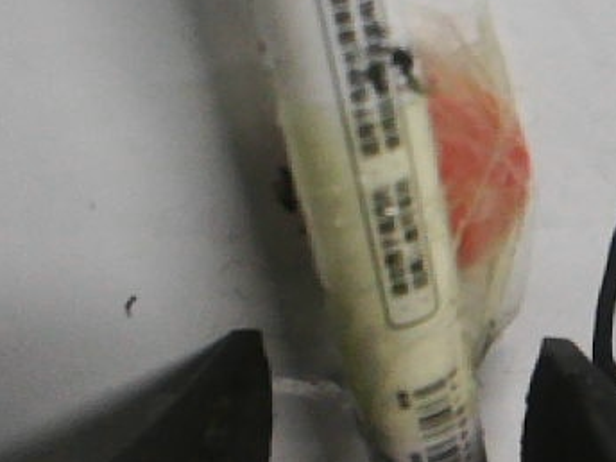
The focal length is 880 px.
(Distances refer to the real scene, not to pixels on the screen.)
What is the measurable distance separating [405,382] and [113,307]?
41mm

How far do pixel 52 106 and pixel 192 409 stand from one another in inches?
1.49

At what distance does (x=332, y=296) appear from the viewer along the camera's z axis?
3.93 inches

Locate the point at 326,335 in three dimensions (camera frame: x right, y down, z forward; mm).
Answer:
(3, 15, 128)

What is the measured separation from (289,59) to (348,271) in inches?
0.94

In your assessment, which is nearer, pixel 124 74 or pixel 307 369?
pixel 124 74

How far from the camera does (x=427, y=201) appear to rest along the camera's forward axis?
0.094 metres

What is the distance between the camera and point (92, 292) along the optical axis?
0.385ft

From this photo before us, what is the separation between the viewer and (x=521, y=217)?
0.410 ft

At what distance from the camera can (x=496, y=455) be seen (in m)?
0.149

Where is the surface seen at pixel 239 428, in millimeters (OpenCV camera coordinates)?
(-7, 21, 97)

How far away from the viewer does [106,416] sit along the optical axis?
128 millimetres

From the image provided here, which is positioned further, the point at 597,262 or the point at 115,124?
the point at 597,262

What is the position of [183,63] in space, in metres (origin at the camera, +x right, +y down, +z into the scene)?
(-0.015, -0.020, 0.104)

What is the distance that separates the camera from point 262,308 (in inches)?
4.87

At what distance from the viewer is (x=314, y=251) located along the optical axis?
9.9 centimetres

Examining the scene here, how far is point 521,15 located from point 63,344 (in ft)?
0.240

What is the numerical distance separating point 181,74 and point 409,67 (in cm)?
3.0

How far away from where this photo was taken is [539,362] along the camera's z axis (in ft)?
0.345
